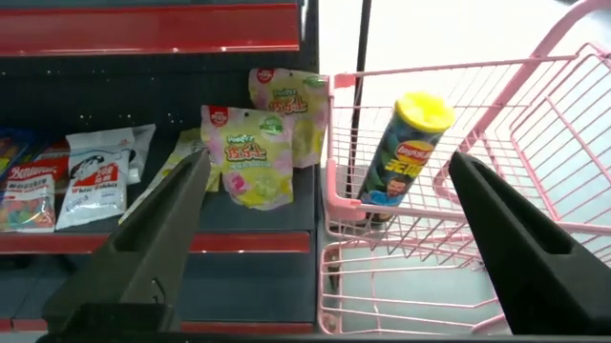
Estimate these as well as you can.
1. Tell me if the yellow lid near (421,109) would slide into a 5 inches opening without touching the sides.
yes
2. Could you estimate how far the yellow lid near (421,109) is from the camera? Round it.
About 35 centimeters from the camera.
